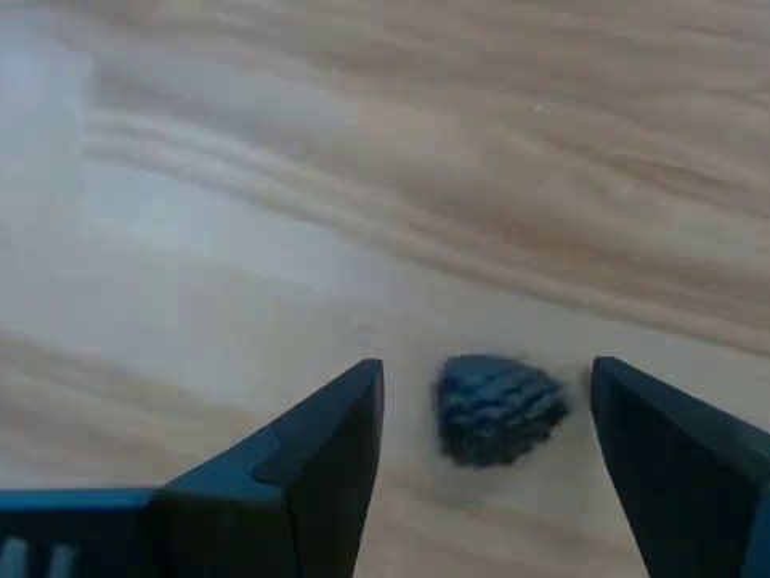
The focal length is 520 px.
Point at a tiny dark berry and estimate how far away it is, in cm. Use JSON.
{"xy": [494, 411], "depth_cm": 11.0}
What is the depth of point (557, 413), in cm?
11.3
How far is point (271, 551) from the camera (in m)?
0.06
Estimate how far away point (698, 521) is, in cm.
6.9
